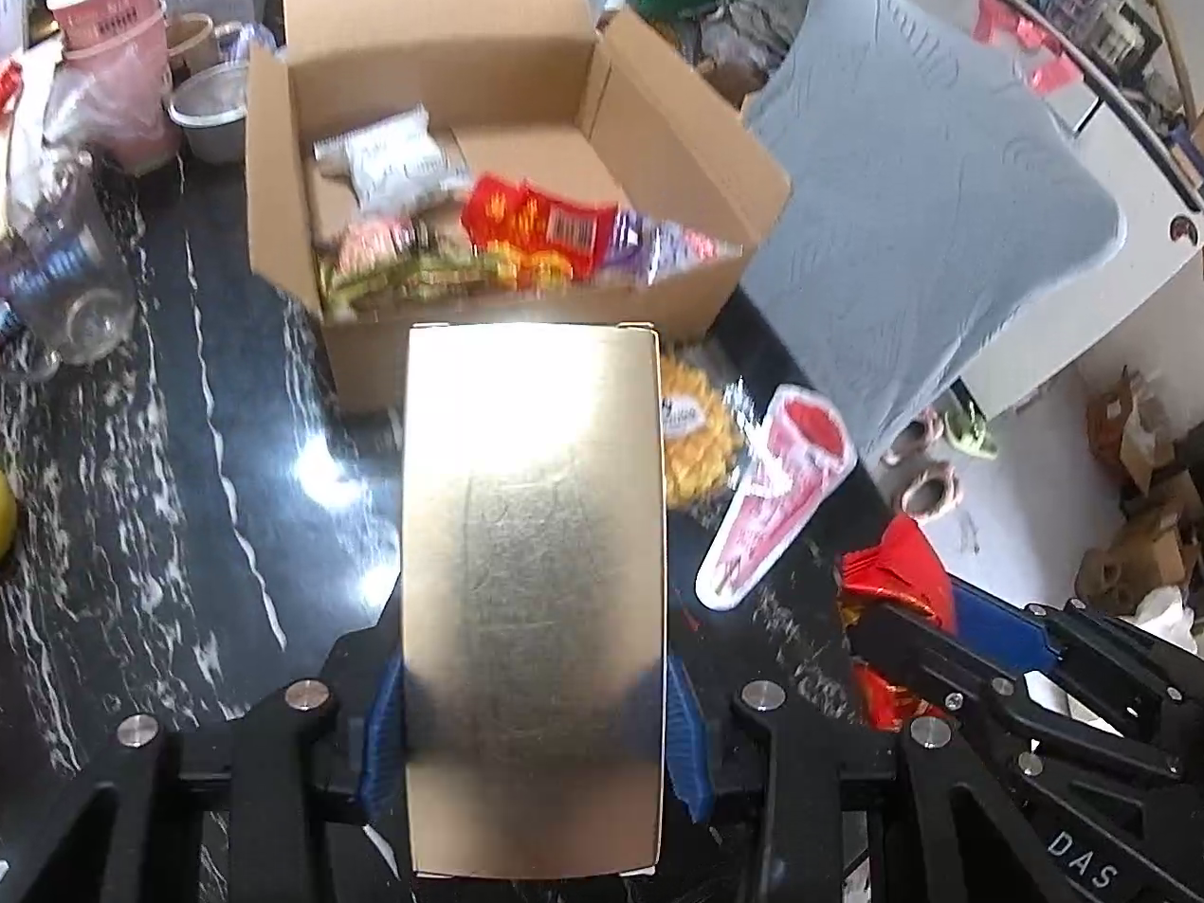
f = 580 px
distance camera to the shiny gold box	9 centimetres
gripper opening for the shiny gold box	4 centimetres
